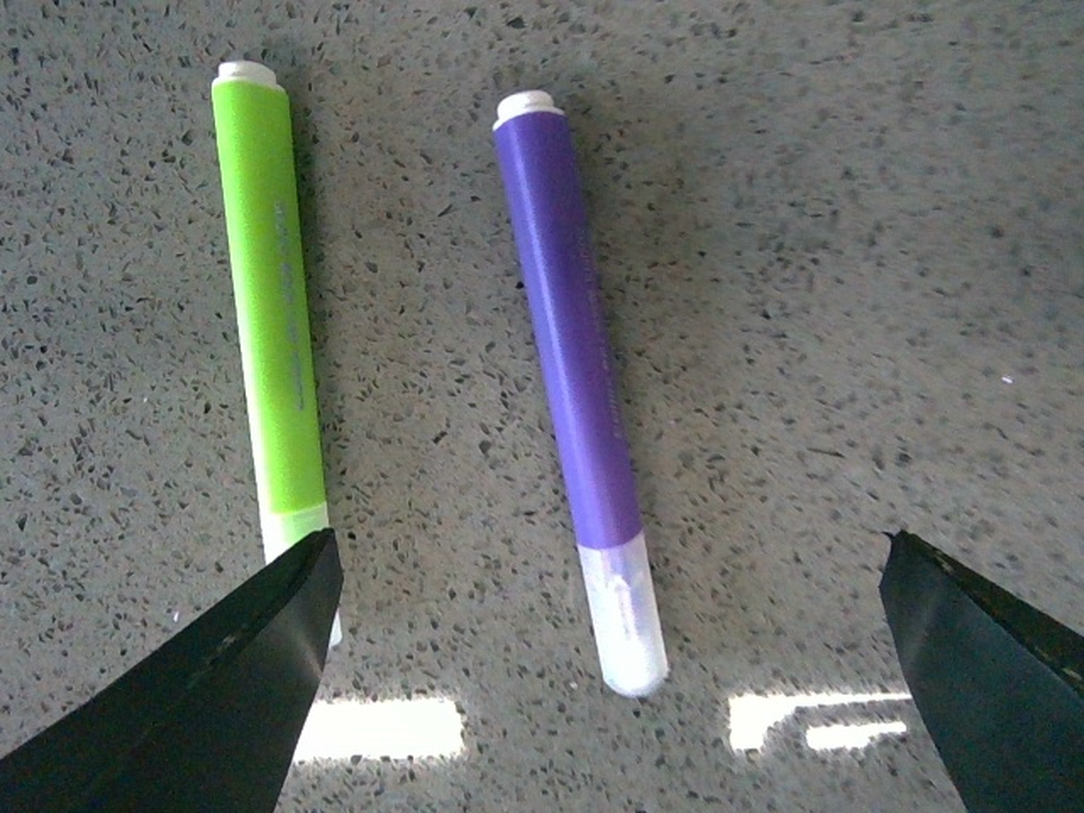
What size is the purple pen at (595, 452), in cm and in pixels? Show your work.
Real size ≈ 13.4 cm
Opposite edges: (523, 92), (644, 695)
Apparent size = √((644 - 523)² + (695 - 92)²) = 615 px
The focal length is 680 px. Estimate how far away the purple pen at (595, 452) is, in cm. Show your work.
Depth = focal length × real size / apparent size = 680 × 13.4 / 615 = 14.8 cm
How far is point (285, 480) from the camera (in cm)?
15.2
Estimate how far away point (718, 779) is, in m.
0.164
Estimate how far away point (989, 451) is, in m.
0.150
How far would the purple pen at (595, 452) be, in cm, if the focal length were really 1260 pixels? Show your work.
Depth = focal length × real size / apparent size = 1260 × 13.4 / 615 = 27.5 cm
